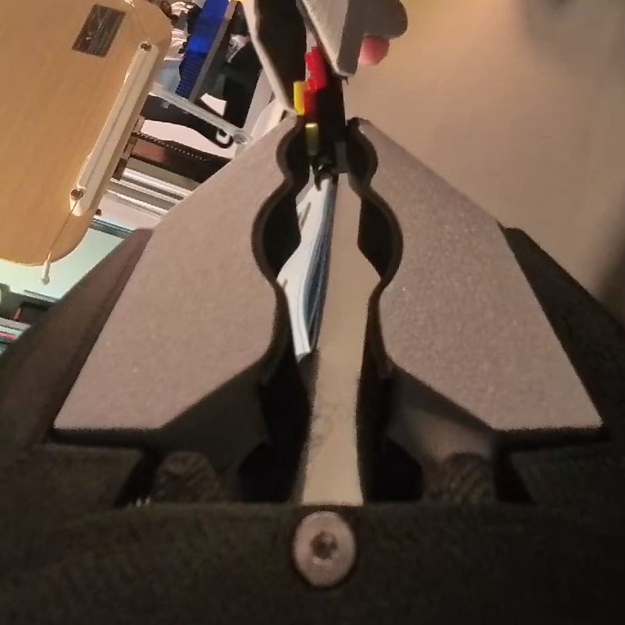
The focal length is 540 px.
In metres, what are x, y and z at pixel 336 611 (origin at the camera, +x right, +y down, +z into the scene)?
(0.002, 0.024, 0.054)

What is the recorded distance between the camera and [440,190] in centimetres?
10.2

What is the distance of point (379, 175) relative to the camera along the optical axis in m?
0.106

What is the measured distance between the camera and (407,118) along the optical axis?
268mm

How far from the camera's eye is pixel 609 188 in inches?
5.44

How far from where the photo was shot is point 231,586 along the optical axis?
0.182 feet

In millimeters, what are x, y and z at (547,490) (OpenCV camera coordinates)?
(26, 18, 64)

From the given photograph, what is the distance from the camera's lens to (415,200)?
0.328 ft

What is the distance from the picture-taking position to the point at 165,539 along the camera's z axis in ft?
0.191

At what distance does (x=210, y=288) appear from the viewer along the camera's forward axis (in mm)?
85

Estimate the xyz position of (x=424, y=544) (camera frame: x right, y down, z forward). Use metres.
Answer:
(0.011, 0.020, 0.057)

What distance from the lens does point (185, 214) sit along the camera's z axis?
9.7cm
